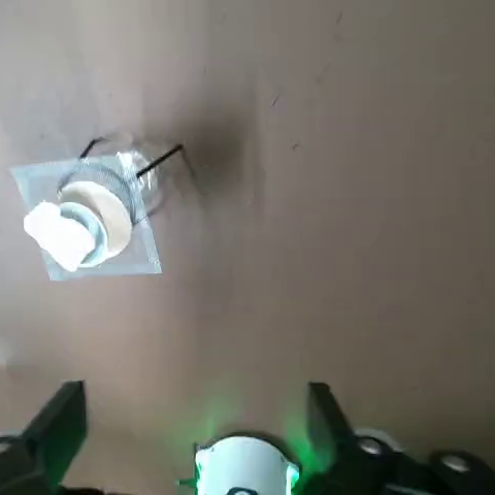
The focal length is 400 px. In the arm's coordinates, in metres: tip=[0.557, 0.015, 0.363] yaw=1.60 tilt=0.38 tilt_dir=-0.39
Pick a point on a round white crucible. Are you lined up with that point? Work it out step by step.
Round white crucible: at (102, 211)
Where the gripper would land: (262, 161)
Offset right in the picture ≈ -0.143 m
Offset up in the picture ≈ -0.017 m
Picture right, in the arm's axes = (cos(yaw), sin(yaw)) = (cos(1.60), sin(1.60)) = (-0.029, 1.000)
Picture up, in the arm's axes = (-sin(yaw), cos(yaw)) = (-1.000, -0.029)
Move = offset right × picture right + offset up × picture up = -0.143 × (-0.029, 1.000) + (-0.017) × (-1.000, -0.029) = (0.021, -0.143) m
Goal = tip + move = (0.557, 0.015) + (0.021, -0.143) = (0.578, -0.128) m
Distance to move = √(0.021² + (-0.143)²) = 0.145 m
Lined up (within 0.02 m)? 0.145 ≥ 0.02, so no
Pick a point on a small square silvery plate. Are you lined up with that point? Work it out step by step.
Small square silvery plate: at (133, 259)
Where the gripper would land: (262, 161)
Offset right in the picture ≈ -0.122 m
Offset up in the picture ≈ -0.072 m
Picture right, in the arm's axes = (cos(yaw), sin(yaw)) = (cos(1.60), sin(1.60)) = (-0.029, 1.000)
Picture up, in the arm's axes = (-sin(yaw), cos(yaw)) = (-1.000, -0.029)
Move = offset right × picture right + offset up × picture up = -0.122 × (-0.029, 1.000) + (-0.072) × (-1.000, -0.029) = (0.076, -0.120) m
Goal = tip + move = (0.557, 0.015) + (0.076, -0.120) = (0.633, -0.105) m
Distance to move = √(0.076² + (-0.120)²) = 0.142 m
Lined up (within 0.02 m)? 0.142 ≥ 0.02, so no
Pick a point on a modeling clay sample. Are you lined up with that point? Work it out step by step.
Modeling clay sample: at (57, 232)
Where the gripper would land: (262, 161)
Offset right in the picture ≈ -0.191 m
Offset up in the picture ≈ -0.039 m
Picture right, in the arm's axes = (cos(yaw), sin(yaw)) = (cos(1.60), sin(1.60)) = (-0.029, 1.000)
Picture up, in the arm's axes = (-sin(yaw), cos(yaw)) = (-1.000, -0.029)
Move = offset right × picture right + offset up × picture up = -0.191 × (-0.029, 1.000) + (-0.039) × (-1.000, -0.029) = (0.045, -0.190) m
Goal = tip + move = (0.557, 0.015) + (0.045, -0.190) = (0.602, -0.175) m
Distance to move = √(0.045² + (-0.190)²) = 0.195 m
Lined up (within 0.02 m)? 0.195 ≥ 0.02, so no
